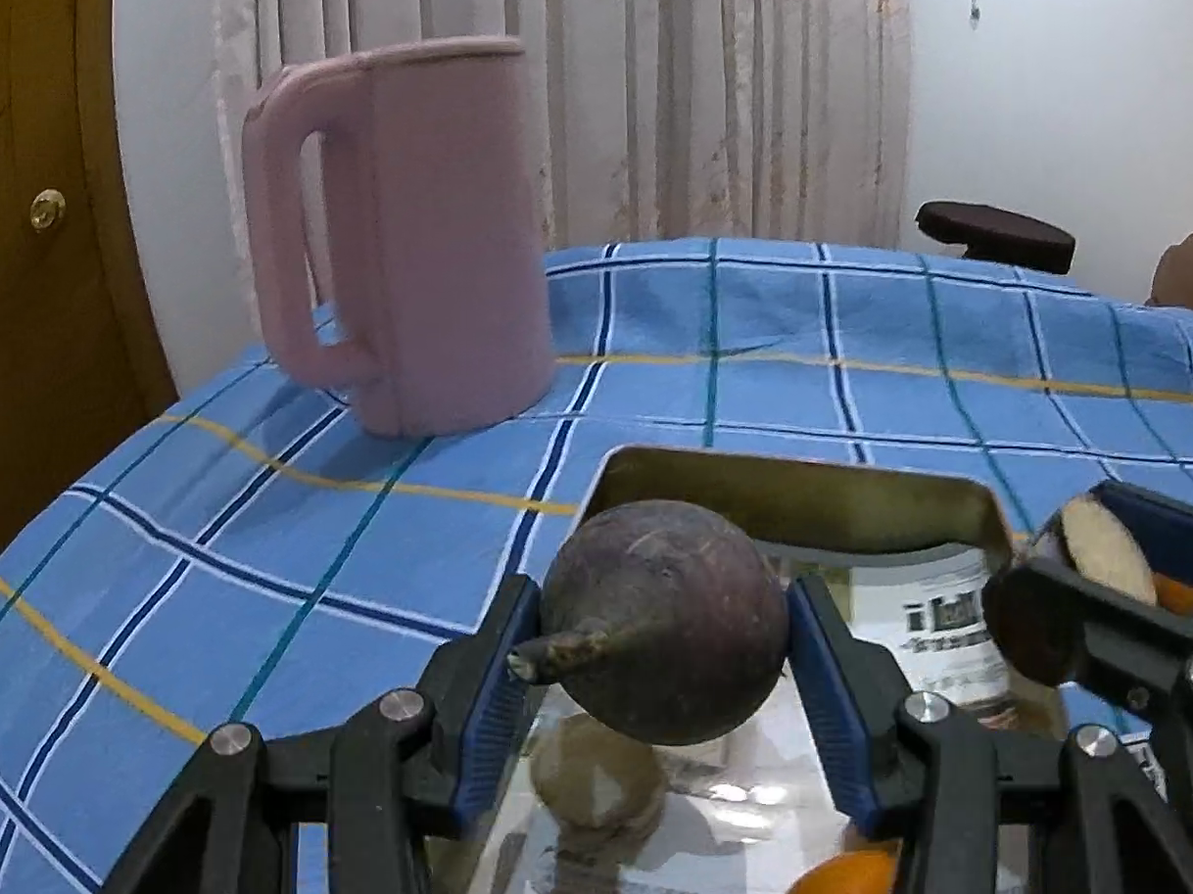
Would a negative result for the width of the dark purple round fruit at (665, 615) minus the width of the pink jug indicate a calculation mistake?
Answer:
no
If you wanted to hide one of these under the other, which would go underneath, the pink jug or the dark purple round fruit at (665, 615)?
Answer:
the dark purple round fruit
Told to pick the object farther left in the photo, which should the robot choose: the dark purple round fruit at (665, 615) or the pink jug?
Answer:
the pink jug
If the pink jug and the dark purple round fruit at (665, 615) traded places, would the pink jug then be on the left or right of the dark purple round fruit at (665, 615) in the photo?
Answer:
right
